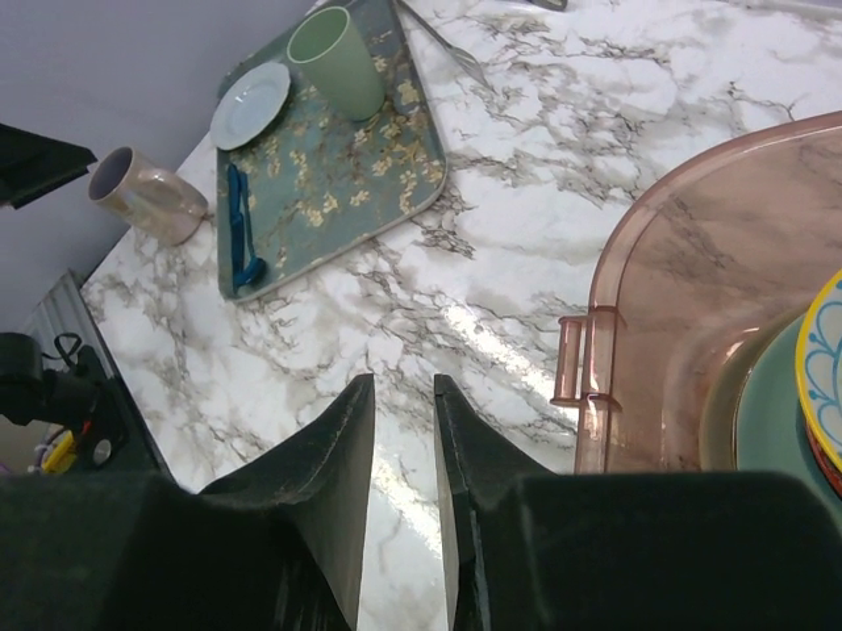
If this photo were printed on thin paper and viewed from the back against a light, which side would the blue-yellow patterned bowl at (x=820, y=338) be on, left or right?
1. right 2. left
2. left
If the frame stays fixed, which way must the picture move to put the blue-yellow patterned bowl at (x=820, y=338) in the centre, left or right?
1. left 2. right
1. left
